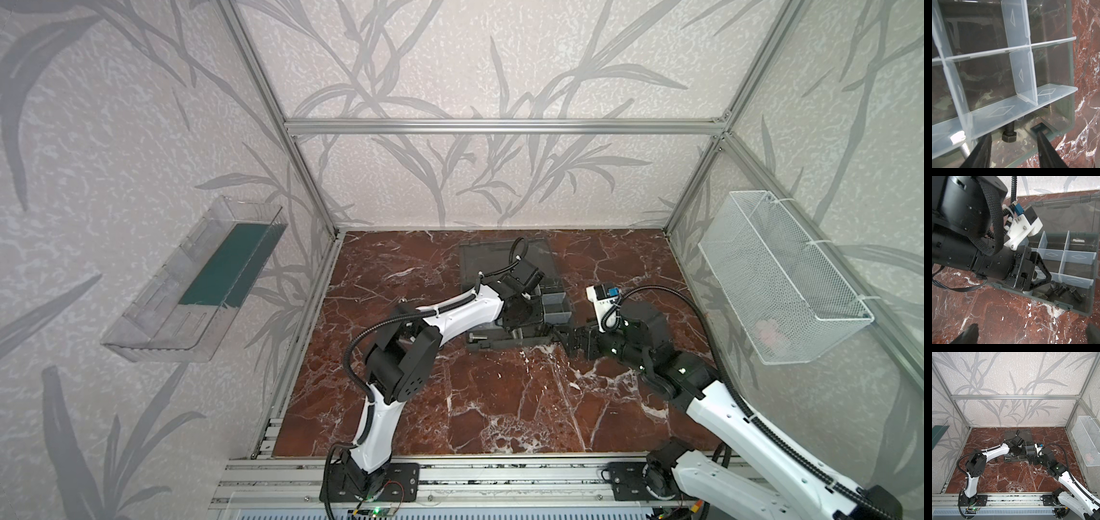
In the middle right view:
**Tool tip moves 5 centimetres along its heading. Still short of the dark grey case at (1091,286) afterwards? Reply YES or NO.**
YES.

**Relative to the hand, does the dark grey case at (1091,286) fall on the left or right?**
Right.

